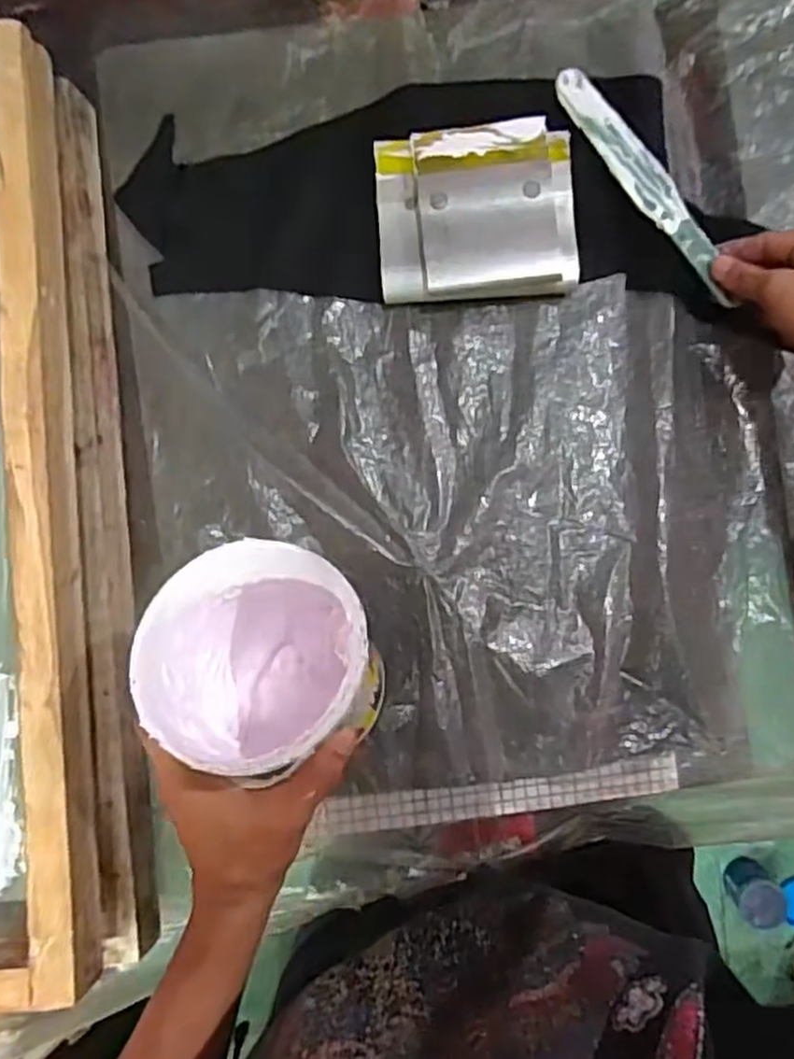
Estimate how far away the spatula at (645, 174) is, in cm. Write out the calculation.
Edge pixels: (562, 71), (735, 304)
Real span ≈ 22.0 cm
Apparent span = √((735 − 562)² + (304 − 71)²) = 290 px
Focal length ≈ 720 px
Distance from the camera = focal length × real span ÷ apparent span = 720 × 22.0 ÷ 290 = 54.6 cm
